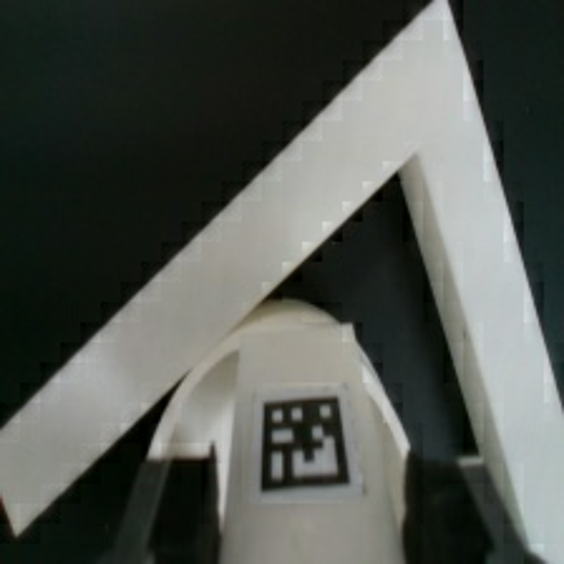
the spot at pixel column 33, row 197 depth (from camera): 16 cm
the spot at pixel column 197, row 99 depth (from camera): 15 cm
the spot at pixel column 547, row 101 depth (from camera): 15 cm
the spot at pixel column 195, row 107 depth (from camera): 15 cm
